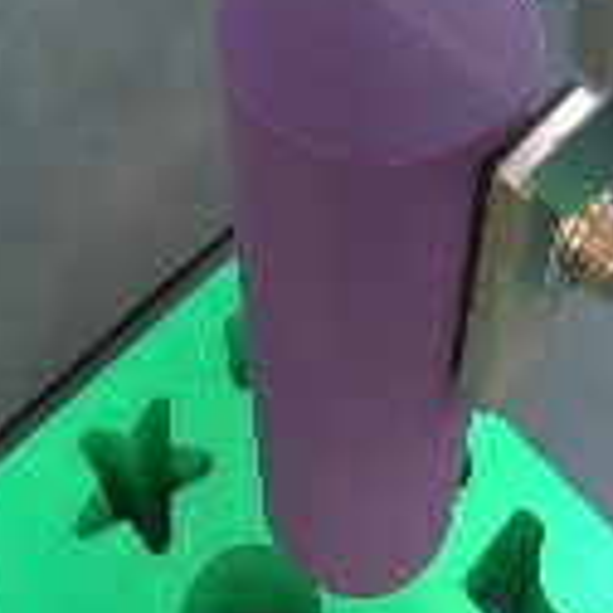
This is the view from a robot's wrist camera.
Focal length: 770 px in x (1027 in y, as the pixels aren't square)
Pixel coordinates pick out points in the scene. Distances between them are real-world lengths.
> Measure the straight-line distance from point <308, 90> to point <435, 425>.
5.6 centimetres
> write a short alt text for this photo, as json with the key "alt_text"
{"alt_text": "a purple cylinder next to a metal gripper finger, above a green board with shaped holes"}
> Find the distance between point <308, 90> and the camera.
10.8 centimetres
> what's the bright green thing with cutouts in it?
a board with shaped holes
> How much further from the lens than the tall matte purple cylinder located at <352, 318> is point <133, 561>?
16.4 centimetres
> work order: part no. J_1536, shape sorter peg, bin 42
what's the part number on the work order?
the part number is J_1536.
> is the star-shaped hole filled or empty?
empty
